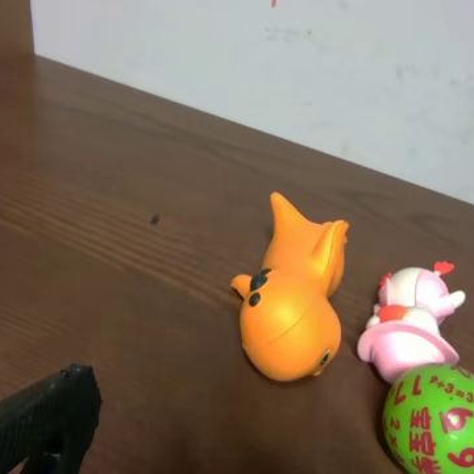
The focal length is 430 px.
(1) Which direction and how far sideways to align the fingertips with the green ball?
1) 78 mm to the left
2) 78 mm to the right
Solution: 2) 78 mm to the right
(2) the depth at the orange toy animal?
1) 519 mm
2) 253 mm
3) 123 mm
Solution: 2) 253 mm
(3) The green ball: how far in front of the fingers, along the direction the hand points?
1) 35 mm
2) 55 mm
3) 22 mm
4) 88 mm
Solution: 4) 88 mm
